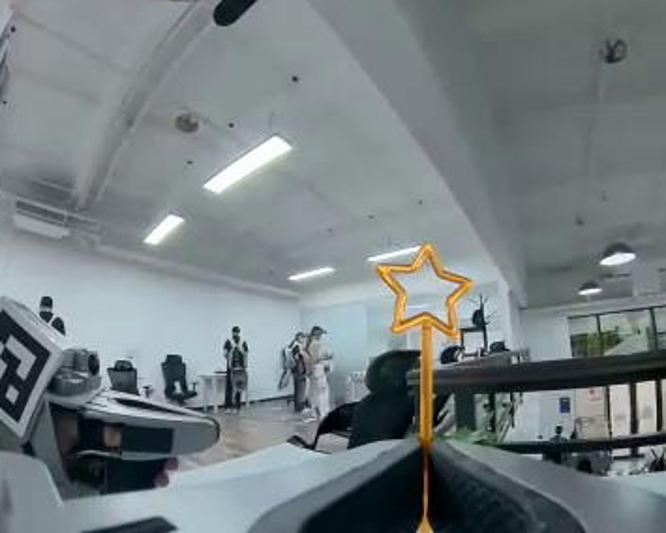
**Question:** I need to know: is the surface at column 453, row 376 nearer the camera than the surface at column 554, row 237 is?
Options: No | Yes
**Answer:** Yes

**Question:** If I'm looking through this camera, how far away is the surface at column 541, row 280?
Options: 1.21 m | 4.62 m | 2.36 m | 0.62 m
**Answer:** 4.62 m

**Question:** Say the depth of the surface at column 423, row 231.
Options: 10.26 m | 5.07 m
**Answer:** 5.07 m

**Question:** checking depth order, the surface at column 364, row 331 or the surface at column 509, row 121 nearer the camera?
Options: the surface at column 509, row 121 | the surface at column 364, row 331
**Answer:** the surface at column 509, row 121

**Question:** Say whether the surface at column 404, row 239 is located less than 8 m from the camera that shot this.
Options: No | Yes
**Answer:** Yes

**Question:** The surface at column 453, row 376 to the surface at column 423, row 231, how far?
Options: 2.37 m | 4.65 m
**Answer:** 4.65 m

